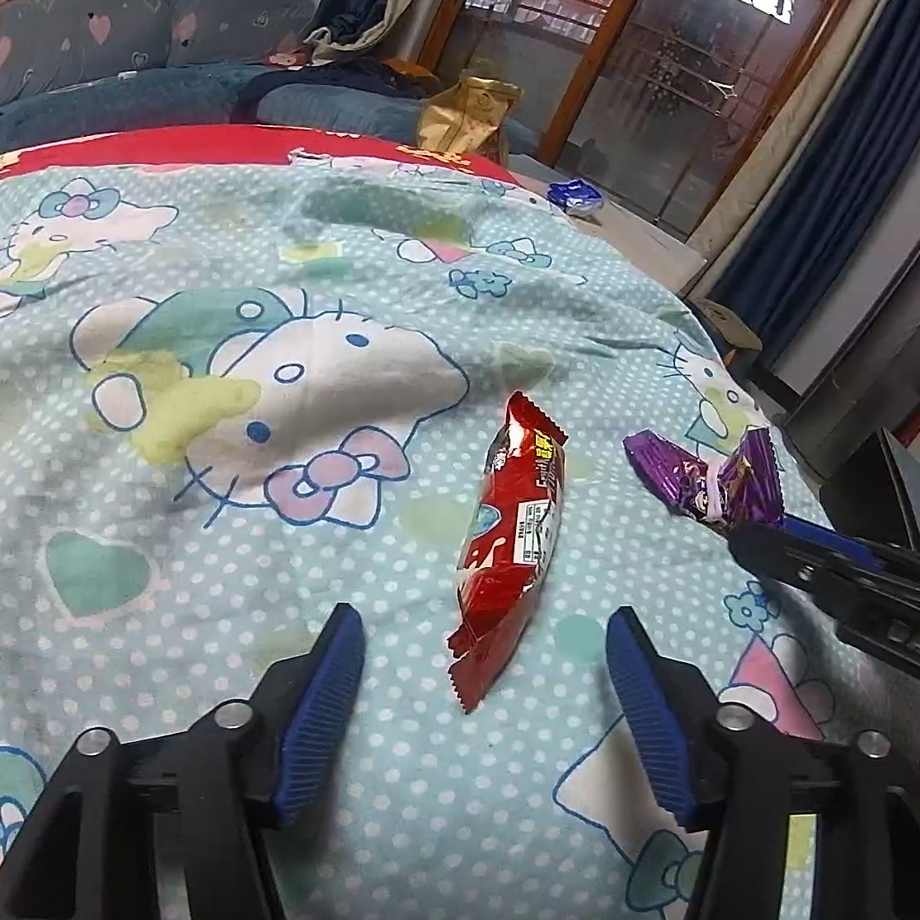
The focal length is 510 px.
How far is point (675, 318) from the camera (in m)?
0.310
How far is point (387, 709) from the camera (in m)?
0.108
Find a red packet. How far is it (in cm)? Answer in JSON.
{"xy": [515, 528], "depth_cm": 13.9}
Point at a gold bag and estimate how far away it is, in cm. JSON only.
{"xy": [460, 119], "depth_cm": 72.2}
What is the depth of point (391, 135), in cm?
122.2
